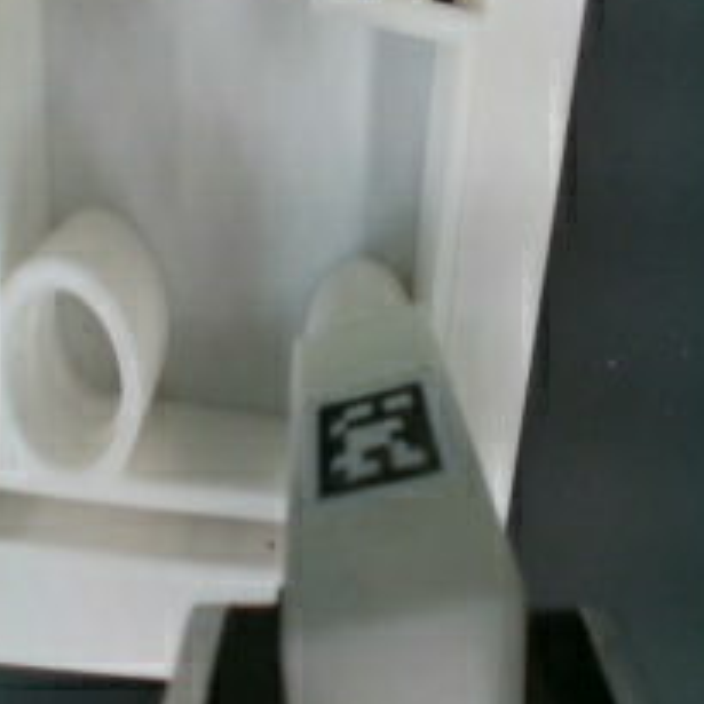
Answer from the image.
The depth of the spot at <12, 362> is 4.8 in.
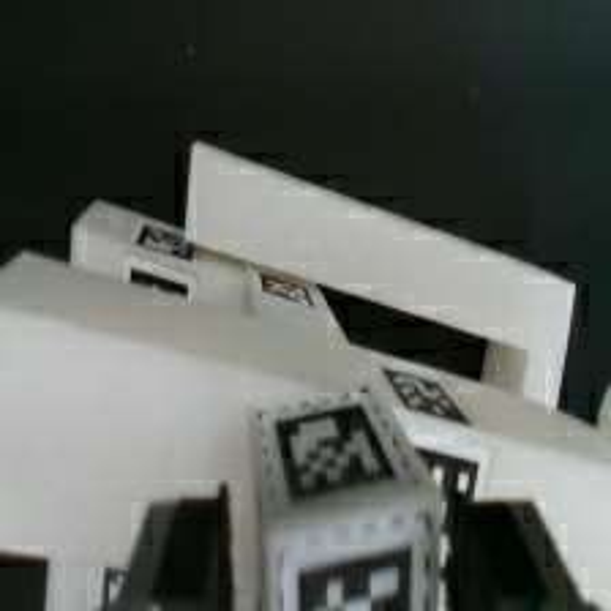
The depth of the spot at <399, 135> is 8.0 in.
